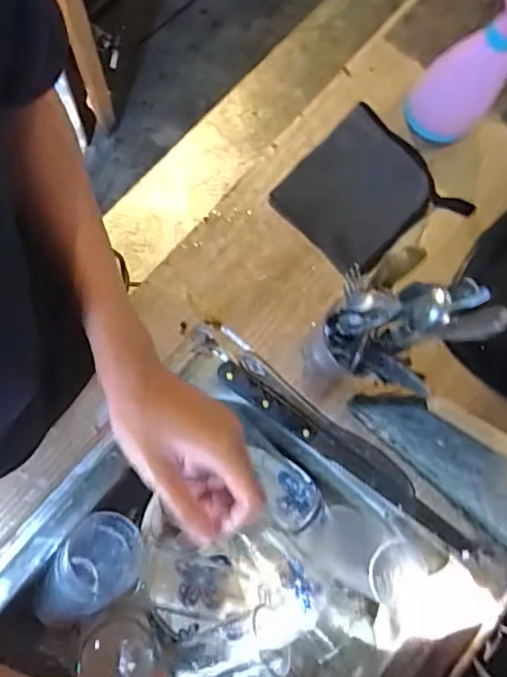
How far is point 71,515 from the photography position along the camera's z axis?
54.3 cm

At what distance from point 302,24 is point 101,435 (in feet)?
5.152

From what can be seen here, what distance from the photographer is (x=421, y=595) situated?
0.574 m

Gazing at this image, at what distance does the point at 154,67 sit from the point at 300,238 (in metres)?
1.364

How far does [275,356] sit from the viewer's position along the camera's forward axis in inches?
23.13

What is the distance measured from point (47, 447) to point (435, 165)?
53.9 cm

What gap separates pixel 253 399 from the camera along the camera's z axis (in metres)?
0.567

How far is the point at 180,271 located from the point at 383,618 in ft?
1.418

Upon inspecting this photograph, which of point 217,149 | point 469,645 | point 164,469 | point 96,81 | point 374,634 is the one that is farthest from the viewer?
point 217,149

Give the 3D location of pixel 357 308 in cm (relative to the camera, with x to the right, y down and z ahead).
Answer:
(8.4, -2.7, 45.0)

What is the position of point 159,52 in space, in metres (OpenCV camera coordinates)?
(-0.313, -0.946, 1.646)

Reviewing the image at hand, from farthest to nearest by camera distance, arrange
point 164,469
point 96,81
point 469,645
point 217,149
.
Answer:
1. point 217,149
2. point 96,81
3. point 469,645
4. point 164,469

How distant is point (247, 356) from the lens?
580 millimetres

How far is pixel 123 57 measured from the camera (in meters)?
1.613

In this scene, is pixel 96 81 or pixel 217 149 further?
pixel 217 149

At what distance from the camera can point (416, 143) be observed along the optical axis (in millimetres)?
638

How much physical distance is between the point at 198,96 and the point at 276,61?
10.83 inches

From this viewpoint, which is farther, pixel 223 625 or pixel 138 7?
pixel 138 7

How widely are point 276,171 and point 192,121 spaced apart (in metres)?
1.178

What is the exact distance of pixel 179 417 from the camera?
393mm

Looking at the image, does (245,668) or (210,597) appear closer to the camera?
(245,668)

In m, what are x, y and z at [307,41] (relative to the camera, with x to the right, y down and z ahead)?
(0.167, -0.953, 1.635)

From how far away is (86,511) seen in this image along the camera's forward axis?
545 mm
